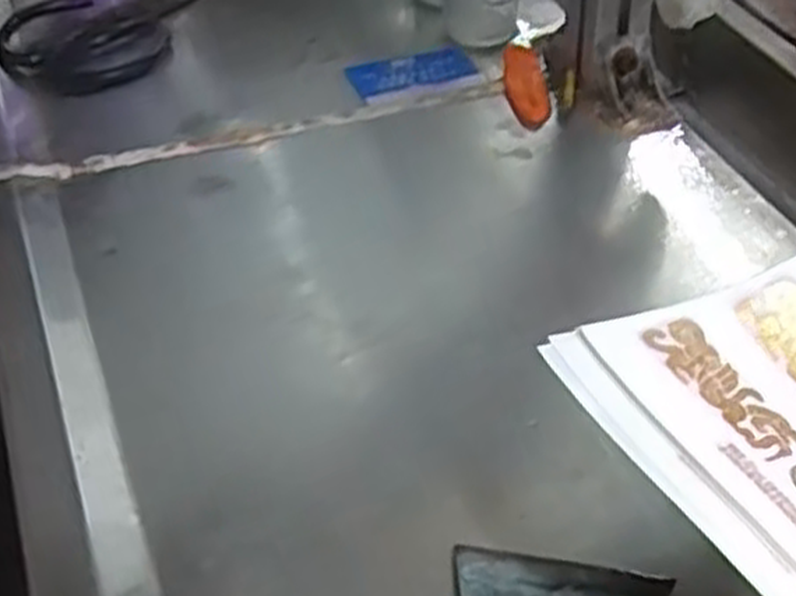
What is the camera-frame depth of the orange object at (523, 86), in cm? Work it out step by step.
Edge pixels: (512, 41), (536, 130)
True size parallel to the image plane ~ 6.2 cm
Apparent size = sqrt((536 - 512)**2 + (130 - 41)**2) = 92 px
Focal length ~ 1000 px
Depth = focal length * true size / apparent size = 1000 * 6.2 / 92 = 67.4 cm
